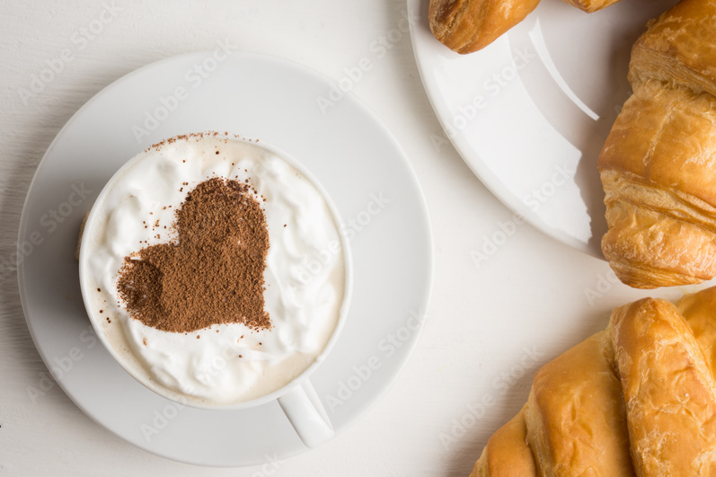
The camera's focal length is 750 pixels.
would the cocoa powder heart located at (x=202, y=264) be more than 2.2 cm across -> yes
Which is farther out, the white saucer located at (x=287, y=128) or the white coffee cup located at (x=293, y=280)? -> Probably the white saucer.
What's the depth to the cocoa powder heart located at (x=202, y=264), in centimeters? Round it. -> That's 25 cm.
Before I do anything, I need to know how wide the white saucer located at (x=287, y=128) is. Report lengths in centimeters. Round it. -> Best guess: 16 cm.
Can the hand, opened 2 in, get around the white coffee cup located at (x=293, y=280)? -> no
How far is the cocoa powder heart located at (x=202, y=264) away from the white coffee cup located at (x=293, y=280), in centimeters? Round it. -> Straight line: 3 cm.
